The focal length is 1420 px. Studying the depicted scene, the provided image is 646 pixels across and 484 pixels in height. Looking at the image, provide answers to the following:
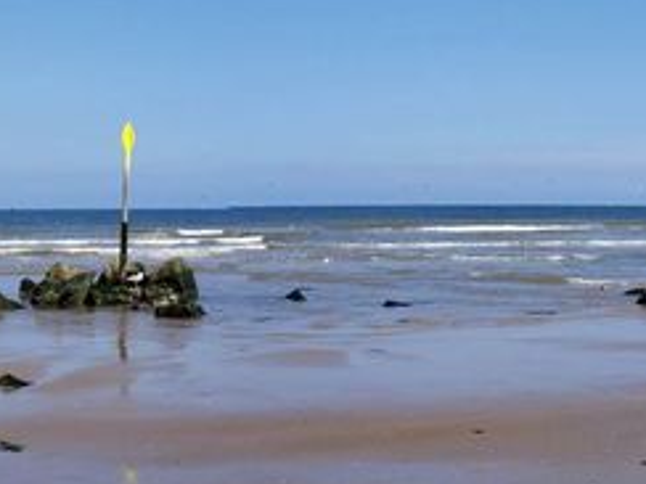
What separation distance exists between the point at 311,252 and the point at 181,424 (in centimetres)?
3785

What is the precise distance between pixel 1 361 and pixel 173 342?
2887 mm

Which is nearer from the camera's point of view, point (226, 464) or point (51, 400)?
point (226, 464)

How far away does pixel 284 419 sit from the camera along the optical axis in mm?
11188

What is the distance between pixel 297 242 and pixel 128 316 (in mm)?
38971

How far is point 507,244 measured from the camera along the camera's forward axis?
56.1 m

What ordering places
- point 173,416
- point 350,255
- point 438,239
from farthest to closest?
point 438,239 > point 350,255 > point 173,416

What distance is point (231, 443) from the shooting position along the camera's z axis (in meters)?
10.1

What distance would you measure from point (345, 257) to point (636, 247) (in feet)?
47.8

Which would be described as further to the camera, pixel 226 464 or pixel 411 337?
pixel 411 337

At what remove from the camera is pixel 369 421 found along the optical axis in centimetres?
1110

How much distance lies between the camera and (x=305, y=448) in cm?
994

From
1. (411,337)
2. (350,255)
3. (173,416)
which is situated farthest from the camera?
(350,255)

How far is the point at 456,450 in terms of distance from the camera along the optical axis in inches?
389

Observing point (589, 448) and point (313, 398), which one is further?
point (313, 398)

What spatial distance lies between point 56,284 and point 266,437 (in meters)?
14.0

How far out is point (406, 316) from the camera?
861 inches

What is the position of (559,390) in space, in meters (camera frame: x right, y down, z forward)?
(2.12, 1.33, 13.04)

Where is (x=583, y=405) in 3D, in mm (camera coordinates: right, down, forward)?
(2158, 1363, 12045)

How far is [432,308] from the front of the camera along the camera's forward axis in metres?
23.5

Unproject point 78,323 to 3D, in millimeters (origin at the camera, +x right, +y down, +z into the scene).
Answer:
(-3520, 1183, 20284)

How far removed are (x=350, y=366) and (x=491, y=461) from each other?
5.37 meters

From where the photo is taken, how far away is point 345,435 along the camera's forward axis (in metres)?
10.5
